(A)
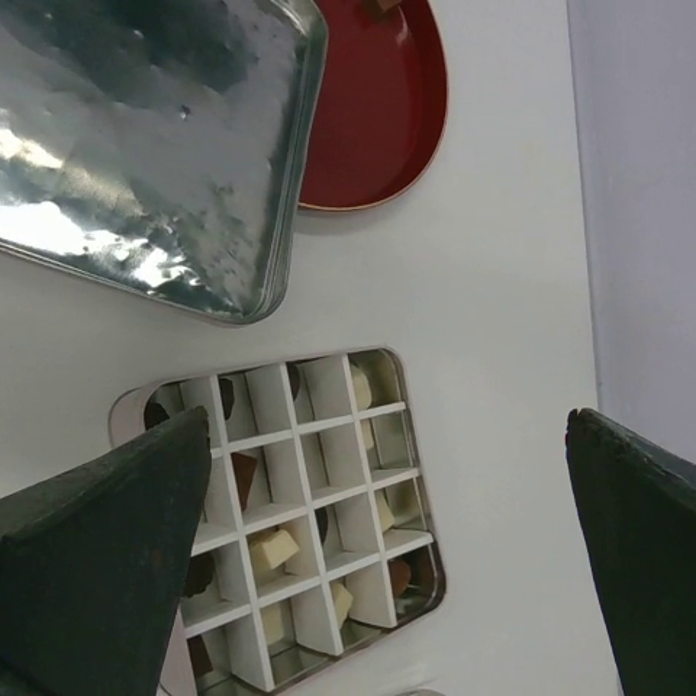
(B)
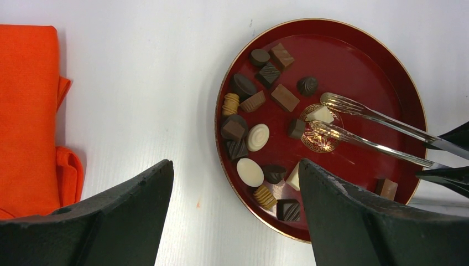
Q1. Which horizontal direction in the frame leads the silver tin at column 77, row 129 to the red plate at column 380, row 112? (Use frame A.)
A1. Right.

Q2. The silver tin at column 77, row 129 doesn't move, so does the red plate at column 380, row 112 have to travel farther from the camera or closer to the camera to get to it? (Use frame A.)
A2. Closer.

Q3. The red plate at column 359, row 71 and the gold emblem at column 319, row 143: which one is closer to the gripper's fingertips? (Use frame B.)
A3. The gold emblem.

